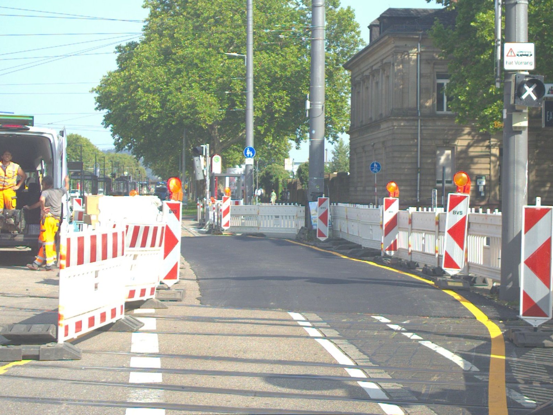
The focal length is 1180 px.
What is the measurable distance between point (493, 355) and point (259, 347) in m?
2.05

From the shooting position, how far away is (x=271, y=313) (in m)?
13.5

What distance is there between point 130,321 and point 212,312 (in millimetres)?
1877

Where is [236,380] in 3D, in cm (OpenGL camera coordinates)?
(-30, -129, -886)

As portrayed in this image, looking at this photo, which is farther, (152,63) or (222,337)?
(152,63)

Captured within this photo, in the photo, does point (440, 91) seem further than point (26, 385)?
Yes

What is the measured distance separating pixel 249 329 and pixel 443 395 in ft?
12.7

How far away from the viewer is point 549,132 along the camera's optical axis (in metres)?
63.2

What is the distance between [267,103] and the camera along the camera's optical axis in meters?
77.0

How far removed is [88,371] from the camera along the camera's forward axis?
30.4 feet

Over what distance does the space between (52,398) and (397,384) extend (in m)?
2.53

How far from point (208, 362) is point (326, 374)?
3.45 feet

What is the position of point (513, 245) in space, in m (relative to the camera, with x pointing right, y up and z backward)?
(3.17, -0.50, -15.88)

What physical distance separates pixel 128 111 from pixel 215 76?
22.2 feet

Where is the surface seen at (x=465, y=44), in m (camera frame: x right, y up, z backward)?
(9.25, 7.93, -58.16)

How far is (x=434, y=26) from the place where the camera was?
62746 mm

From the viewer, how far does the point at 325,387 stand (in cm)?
871

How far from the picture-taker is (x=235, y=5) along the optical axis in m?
79.3

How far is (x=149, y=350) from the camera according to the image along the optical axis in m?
10.4

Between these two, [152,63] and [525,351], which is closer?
[525,351]

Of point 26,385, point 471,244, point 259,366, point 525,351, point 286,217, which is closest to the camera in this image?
point 26,385

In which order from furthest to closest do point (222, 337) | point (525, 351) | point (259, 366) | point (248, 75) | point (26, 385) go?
point (248, 75) → point (222, 337) → point (525, 351) → point (259, 366) → point (26, 385)

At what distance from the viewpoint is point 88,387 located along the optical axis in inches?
336
